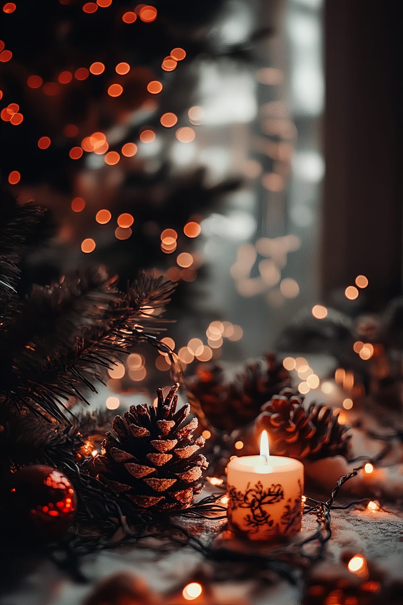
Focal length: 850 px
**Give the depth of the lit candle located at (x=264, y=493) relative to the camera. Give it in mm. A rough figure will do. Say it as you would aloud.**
five hundred twenty-six millimetres

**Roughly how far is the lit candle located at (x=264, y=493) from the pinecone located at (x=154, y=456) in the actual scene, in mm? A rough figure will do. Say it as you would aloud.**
eighty-four millimetres

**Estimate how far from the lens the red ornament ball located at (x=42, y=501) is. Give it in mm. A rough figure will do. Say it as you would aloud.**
five hundred twenty-six millimetres

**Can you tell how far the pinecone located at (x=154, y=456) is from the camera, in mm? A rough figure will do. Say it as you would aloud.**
five hundred sixty-eight millimetres

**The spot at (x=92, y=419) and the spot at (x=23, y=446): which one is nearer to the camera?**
the spot at (x=23, y=446)

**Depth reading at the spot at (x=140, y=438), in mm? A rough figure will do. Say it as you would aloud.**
five hundred seventy-six millimetres

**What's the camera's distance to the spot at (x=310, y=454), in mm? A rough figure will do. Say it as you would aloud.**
six hundred thirty millimetres

